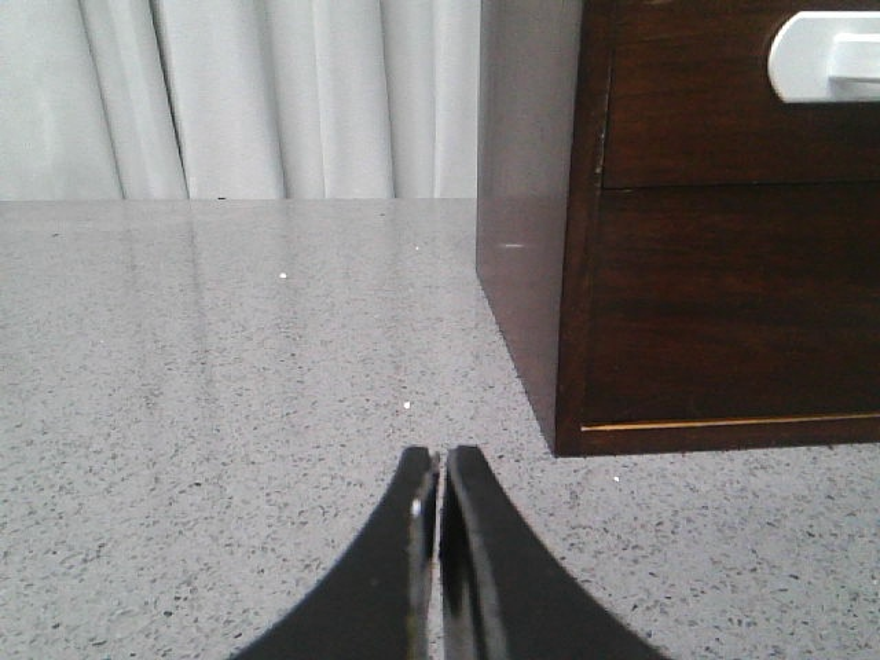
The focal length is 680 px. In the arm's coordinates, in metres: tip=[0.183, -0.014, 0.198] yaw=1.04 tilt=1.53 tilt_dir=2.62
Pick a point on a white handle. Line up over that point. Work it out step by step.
White handle: pixel (825, 54)
Spot straight below the gripper: below the picture
Error right in the picture ≈ 0.135 m
Error up in the picture ≈ 0.156 m
Picture right, in the arm's axes = (cos(yaw), sin(yaw)) = (cos(1.04), sin(1.04)) = (0.506, 0.862)
Picture up, in the arm's axes = (-sin(yaw), cos(yaw)) = (-0.862, 0.506)
Move = error right * picture right + error up * picture up = 0.135 * (0.506, 0.862) + 0.156 * (-0.862, 0.506) = (-0.066, 0.195) m
New position = tip + move = (0.183, -0.014) + (-0.066, 0.195) = (0.117, 0.181) m
Length of the move = sqrt((-0.066)^2 + 0.195^2) = 0.206 m
Lined up already (within 0.02 m)? 0.206 >= 0.02, so no
